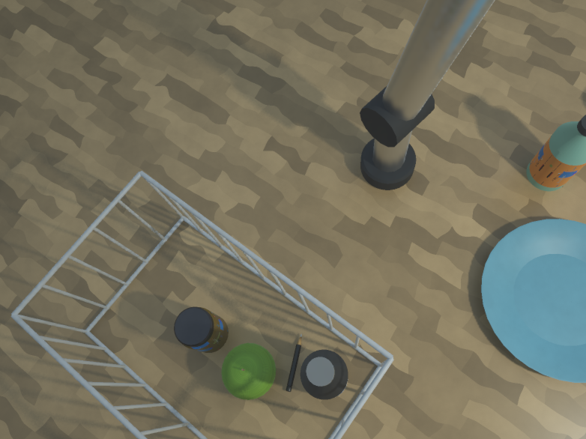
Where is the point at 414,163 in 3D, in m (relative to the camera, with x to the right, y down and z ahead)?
(0.201, -0.092, 0.795)

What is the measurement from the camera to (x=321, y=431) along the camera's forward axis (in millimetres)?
705

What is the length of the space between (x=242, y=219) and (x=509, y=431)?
51.8 cm

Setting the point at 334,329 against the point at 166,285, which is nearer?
the point at 334,329

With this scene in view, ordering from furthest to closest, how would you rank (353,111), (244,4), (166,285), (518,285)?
(244,4) → (353,111) → (166,285) → (518,285)

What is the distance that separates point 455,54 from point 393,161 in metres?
0.284

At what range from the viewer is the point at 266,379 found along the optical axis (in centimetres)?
68.0

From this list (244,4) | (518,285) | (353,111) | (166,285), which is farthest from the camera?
(244,4)

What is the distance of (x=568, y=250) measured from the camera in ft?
2.456

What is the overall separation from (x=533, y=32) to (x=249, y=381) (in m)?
0.802

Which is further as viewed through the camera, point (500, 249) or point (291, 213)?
point (291, 213)

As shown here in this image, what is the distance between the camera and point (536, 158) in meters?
0.761

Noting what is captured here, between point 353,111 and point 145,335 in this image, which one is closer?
point 145,335

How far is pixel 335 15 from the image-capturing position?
0.957 metres

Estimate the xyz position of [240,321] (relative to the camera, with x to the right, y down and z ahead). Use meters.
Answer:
(-0.085, 0.164, 0.772)

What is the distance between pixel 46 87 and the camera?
972 millimetres

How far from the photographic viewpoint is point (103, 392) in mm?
757

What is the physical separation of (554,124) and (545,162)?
5.45 inches

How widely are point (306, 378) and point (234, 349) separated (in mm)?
159

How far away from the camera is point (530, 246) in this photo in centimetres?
75.3

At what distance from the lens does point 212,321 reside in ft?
2.248

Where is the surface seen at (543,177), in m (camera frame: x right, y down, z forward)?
(0.397, -0.067, 0.759)

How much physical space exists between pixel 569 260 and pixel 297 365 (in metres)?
0.454
